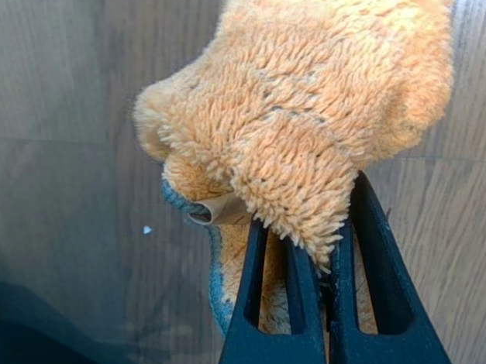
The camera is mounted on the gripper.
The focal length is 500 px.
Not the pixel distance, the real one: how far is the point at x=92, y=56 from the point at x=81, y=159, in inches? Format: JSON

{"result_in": 3.5}

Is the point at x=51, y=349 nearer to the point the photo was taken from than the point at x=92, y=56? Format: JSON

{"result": false}

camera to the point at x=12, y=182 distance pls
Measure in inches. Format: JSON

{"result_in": 17.6}

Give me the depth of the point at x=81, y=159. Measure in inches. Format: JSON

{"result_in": 17.1}

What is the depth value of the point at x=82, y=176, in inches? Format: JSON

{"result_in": 17.4}

